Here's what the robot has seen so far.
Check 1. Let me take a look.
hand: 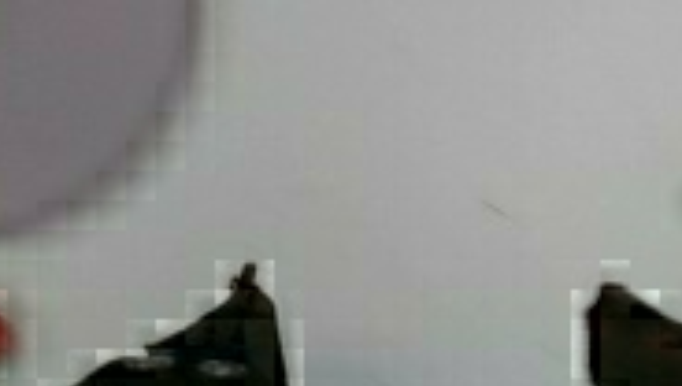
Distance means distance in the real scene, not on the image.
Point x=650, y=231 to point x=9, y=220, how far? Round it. Somewhere around 30 cm.
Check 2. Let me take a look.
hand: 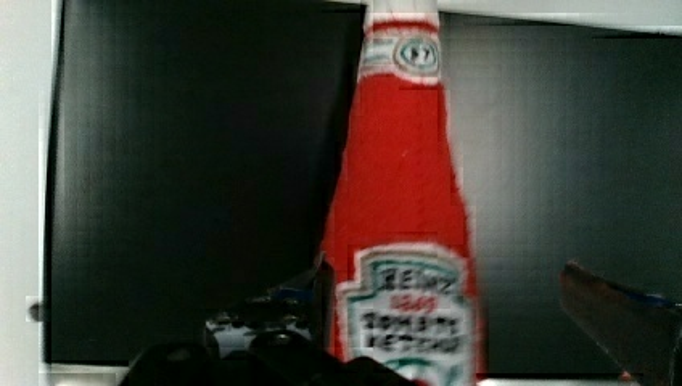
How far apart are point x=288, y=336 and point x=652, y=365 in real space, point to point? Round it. Estimated: 9 cm.
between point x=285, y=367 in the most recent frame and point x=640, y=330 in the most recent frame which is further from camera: Farther: point x=640, y=330 in the most recent frame
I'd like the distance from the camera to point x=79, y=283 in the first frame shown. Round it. About 53 cm.
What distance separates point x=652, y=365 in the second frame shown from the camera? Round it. It's about 12 cm away.
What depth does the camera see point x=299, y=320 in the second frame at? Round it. It's about 11 cm away.
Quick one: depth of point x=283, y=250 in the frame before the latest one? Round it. About 54 cm from the camera.
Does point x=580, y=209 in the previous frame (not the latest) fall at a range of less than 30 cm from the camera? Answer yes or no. No.
